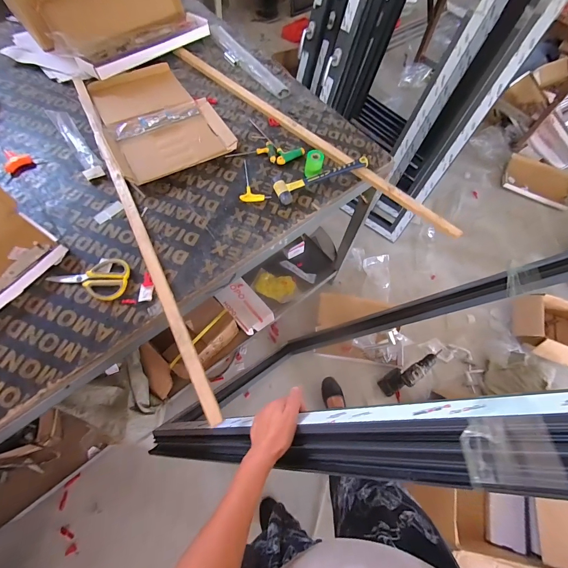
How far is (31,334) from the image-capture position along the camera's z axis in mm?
594

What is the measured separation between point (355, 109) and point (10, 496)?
259.3cm

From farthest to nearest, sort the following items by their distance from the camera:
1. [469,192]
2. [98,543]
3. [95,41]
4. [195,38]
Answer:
1. [469,192]
2. [98,543]
3. [195,38]
4. [95,41]

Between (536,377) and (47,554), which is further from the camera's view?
(536,377)

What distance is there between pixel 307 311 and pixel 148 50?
3.850 ft

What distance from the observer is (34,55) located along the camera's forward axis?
94.9 cm

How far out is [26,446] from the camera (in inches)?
39.96

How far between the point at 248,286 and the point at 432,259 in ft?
3.642

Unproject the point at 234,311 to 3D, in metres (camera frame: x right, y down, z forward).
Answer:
(-0.211, 0.118, 1.279)

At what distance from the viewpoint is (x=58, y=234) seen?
68.8cm

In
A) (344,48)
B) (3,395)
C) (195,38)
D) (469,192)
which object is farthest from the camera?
(469,192)

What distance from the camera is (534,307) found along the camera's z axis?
1.510 m

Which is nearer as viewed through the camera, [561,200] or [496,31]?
[496,31]

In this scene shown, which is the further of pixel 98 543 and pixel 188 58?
pixel 98 543

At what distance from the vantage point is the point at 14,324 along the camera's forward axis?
23.60 inches

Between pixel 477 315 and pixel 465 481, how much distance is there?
5.140 ft

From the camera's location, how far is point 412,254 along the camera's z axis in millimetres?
1760

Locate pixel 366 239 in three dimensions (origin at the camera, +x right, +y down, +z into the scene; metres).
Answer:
(0.463, -0.253, 1.701)

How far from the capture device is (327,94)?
5.029 feet

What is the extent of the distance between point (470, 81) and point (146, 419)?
2.272 metres

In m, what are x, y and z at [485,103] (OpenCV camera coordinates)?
(0.814, -0.729, 1.225)

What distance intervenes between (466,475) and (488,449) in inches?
1.35

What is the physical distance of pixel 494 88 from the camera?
1181 millimetres
